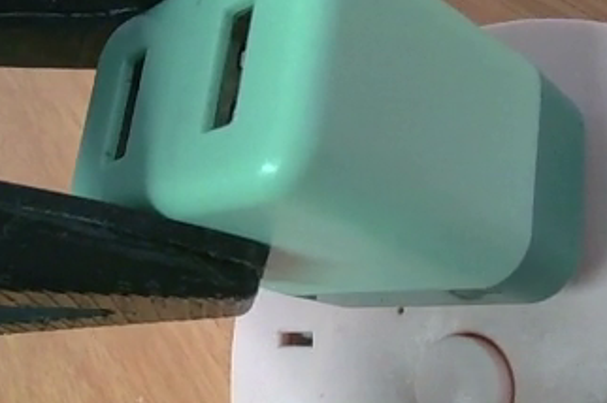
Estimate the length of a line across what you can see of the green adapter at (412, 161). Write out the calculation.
Physical span: about 5.7 cm
Edge pixels: (128, 22), (580, 244)
Span in pixels = sqrt((580 - 128)^2 + (244 - 22)^2) = 504 px
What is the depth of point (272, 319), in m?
0.129
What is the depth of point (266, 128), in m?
0.059
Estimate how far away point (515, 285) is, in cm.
8.3
